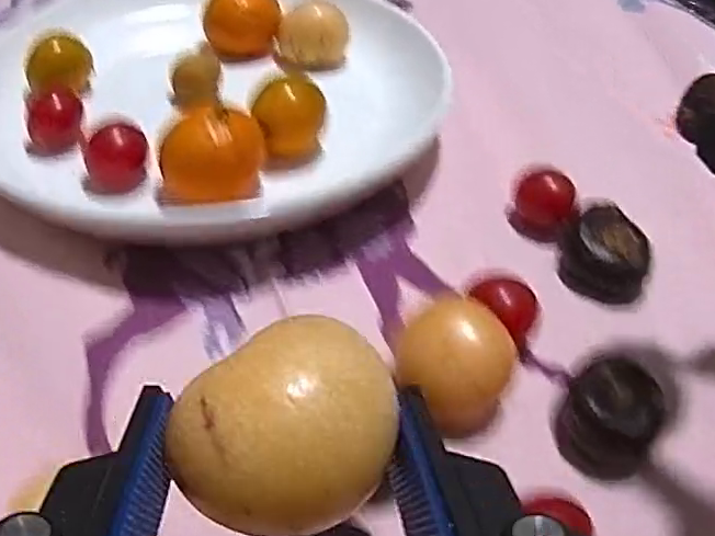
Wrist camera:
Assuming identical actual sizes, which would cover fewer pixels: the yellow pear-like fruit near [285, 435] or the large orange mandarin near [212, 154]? The large orange mandarin.
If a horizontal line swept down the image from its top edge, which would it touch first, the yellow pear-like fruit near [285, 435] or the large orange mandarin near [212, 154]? The large orange mandarin.
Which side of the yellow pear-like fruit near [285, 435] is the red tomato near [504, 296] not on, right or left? Left.
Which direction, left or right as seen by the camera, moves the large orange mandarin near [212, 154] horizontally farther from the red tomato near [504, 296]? Left.
